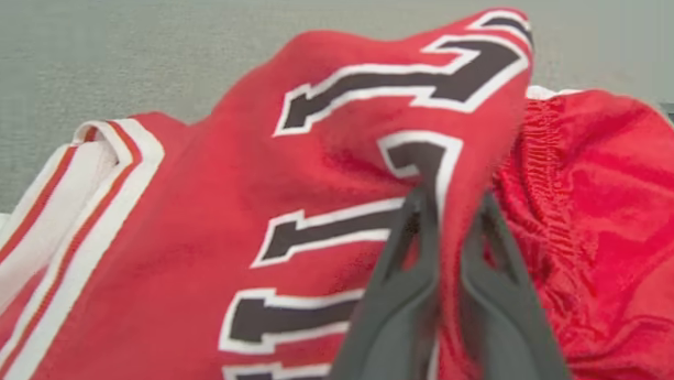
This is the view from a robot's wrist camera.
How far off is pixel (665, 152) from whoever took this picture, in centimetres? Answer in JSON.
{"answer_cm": 23.8}

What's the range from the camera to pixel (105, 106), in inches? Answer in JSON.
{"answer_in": 11.8}

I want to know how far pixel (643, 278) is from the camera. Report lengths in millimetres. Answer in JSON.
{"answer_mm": 185}

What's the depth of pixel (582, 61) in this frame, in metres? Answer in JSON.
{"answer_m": 0.348}

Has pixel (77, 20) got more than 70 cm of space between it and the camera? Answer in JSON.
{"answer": false}

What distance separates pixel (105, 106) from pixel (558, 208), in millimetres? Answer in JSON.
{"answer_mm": 228}

